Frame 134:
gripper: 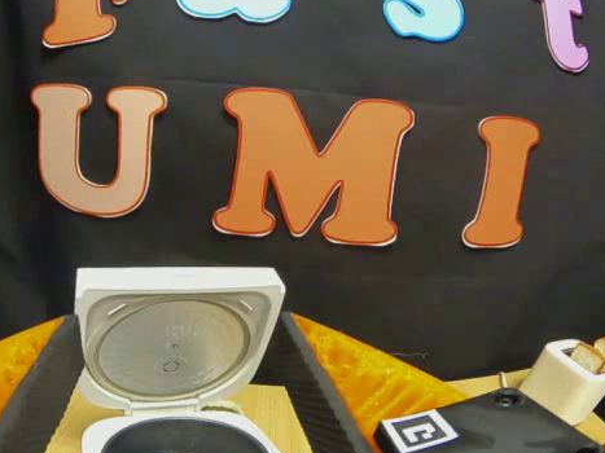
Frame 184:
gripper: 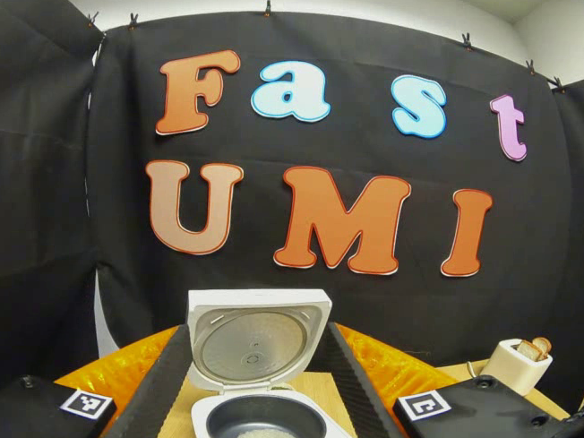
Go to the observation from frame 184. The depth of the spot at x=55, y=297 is 599 mm.
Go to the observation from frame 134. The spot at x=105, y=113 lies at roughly 719 mm from the camera.
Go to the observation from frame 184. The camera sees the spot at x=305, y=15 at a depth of 755 mm.
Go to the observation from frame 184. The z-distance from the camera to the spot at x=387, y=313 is 798 mm.
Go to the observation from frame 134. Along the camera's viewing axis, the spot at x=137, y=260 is 809 mm out.
